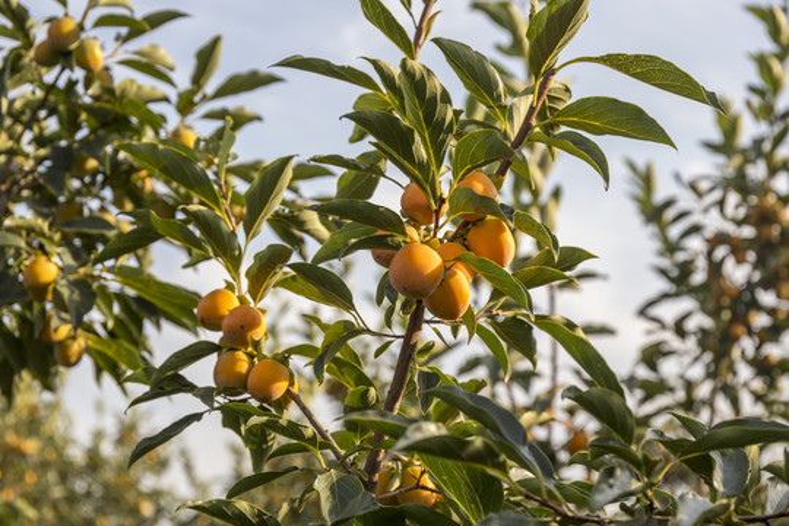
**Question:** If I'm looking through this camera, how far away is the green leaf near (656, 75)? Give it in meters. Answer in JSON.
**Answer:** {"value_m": 1.231}

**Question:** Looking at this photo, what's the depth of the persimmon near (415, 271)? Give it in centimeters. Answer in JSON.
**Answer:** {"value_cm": 117.8}

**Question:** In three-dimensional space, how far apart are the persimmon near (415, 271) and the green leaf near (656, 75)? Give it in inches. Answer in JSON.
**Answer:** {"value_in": 12.3}

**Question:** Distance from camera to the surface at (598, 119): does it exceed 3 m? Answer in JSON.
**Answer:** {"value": false}

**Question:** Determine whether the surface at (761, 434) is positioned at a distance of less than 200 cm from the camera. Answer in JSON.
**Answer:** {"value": true}

